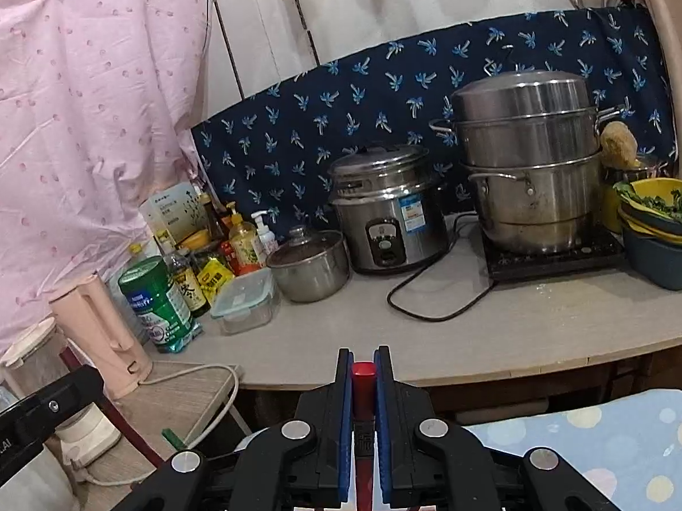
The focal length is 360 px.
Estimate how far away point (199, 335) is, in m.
0.78
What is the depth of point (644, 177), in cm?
57.1
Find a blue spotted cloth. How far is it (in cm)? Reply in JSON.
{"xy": [268, 150], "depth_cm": 101.3}
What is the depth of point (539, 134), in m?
0.49
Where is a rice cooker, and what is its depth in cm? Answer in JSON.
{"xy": [385, 188], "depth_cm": 70.3}
